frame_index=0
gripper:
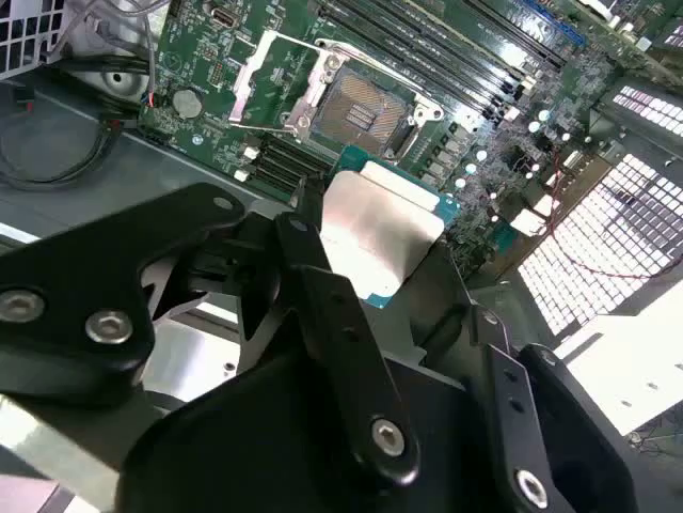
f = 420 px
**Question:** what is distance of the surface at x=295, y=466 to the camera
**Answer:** approx. 61 mm

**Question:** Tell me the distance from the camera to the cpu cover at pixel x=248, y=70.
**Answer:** approx. 241 mm

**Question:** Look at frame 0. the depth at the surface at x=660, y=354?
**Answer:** approx. 479 mm

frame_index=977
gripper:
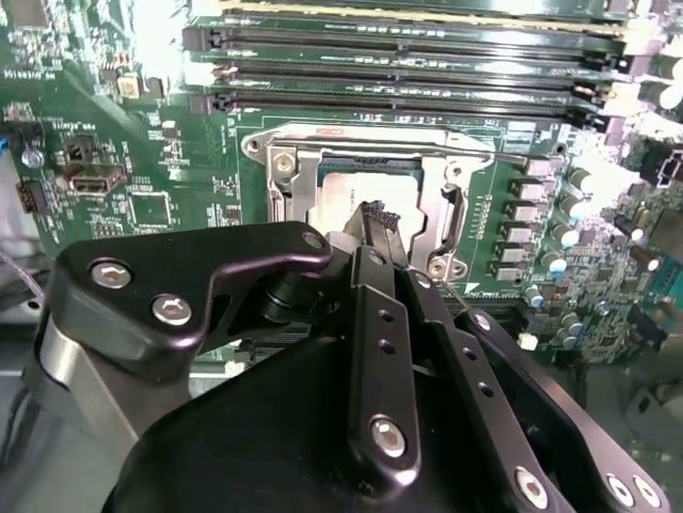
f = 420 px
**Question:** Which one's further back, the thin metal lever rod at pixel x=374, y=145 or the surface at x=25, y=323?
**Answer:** the surface at x=25, y=323

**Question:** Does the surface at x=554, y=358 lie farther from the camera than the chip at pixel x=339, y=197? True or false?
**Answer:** true

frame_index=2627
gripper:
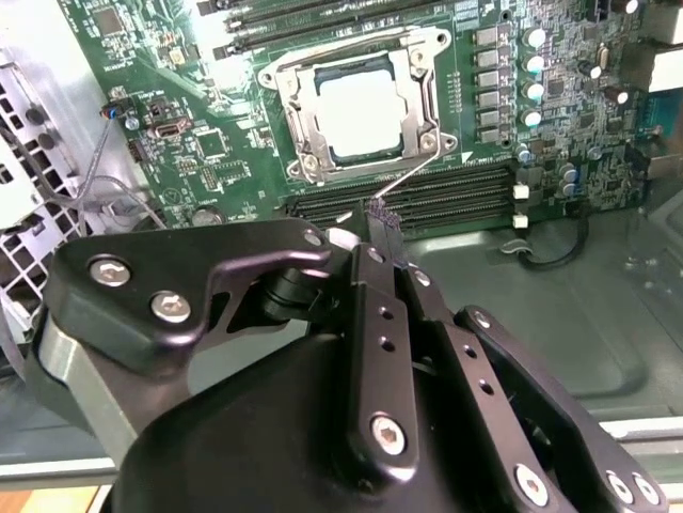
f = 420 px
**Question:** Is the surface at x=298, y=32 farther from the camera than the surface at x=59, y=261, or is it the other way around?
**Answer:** the surface at x=298, y=32

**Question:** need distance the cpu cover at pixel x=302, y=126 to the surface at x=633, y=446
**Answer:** approx. 210 mm

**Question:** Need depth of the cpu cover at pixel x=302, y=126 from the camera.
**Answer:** approx. 240 mm

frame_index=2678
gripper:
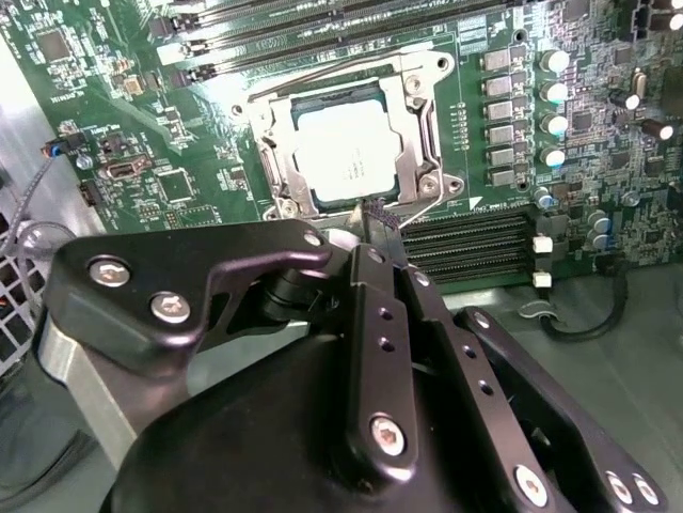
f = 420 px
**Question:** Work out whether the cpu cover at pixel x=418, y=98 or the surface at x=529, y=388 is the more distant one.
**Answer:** the cpu cover at pixel x=418, y=98

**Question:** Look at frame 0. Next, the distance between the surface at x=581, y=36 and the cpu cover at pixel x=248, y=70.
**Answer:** approx. 217 mm

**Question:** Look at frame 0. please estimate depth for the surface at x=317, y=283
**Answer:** approx. 90 mm

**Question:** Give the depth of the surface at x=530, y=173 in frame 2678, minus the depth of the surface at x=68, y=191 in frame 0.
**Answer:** -38 mm

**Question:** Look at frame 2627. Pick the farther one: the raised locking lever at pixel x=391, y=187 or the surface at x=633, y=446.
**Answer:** the raised locking lever at pixel x=391, y=187

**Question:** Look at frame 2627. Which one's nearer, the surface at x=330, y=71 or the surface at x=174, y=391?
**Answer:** the surface at x=174, y=391

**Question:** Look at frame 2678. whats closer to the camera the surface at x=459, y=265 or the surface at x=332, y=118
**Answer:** the surface at x=332, y=118

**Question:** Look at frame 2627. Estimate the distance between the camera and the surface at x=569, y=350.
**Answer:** approx. 195 mm

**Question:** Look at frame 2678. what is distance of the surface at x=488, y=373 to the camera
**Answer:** approx. 93 mm

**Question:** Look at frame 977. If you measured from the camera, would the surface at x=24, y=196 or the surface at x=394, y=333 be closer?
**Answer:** the surface at x=394, y=333

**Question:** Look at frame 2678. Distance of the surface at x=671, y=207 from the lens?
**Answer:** approx. 201 mm

